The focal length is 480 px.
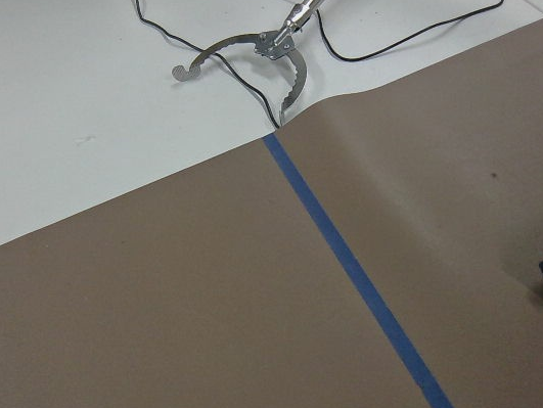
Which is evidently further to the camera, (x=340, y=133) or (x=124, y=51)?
(x=124, y=51)

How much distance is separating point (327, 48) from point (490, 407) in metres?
0.460

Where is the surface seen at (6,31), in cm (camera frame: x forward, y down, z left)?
(69.7, -25.0, 38.3)

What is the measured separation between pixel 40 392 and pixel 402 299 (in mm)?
224

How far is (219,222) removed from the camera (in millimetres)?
334

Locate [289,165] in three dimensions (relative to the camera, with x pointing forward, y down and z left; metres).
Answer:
(0.355, -0.029, -0.014)

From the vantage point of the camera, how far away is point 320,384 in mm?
263

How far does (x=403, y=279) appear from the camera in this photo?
0.292m

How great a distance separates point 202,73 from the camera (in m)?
0.592

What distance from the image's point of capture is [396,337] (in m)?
0.272

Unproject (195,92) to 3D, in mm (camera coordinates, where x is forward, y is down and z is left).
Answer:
(574, -133, 90)

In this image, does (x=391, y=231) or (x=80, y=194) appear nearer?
(x=391, y=231)

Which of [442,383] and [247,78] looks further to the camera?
[247,78]

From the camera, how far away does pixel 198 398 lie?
0.877 feet

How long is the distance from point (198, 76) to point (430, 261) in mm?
399

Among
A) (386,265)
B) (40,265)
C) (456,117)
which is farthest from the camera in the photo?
(456,117)

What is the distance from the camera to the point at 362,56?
57.6cm

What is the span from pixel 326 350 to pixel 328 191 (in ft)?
0.373

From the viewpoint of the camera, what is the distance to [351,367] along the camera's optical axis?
0.871ft

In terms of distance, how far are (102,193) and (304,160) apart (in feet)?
0.812

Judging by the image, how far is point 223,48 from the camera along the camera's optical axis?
24.13 inches

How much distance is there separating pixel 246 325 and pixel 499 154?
0.214 meters

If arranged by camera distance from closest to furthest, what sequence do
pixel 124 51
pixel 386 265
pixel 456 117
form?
pixel 386 265, pixel 456 117, pixel 124 51
